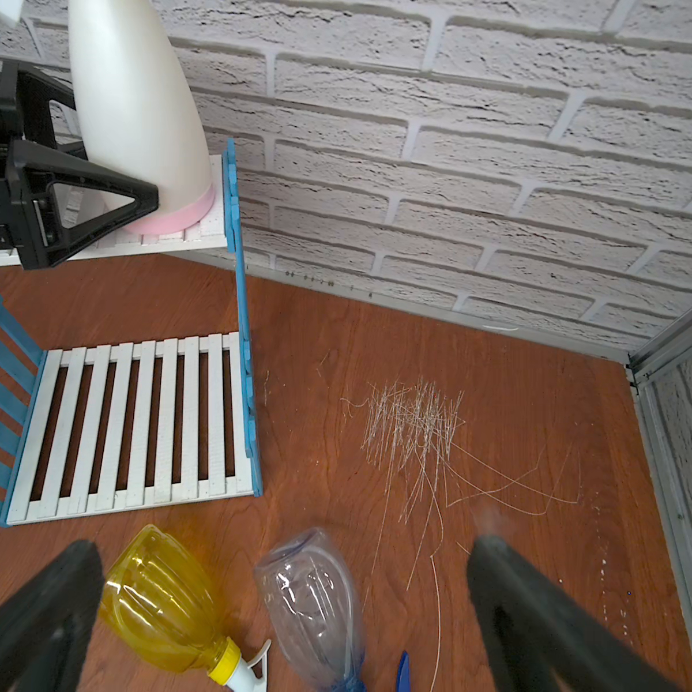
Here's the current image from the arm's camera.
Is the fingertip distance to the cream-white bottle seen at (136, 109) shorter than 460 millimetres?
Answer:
Yes.
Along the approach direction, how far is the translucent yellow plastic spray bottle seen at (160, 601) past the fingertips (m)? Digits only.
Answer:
0.149
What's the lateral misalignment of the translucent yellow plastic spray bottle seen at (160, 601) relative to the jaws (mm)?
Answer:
116 to the left
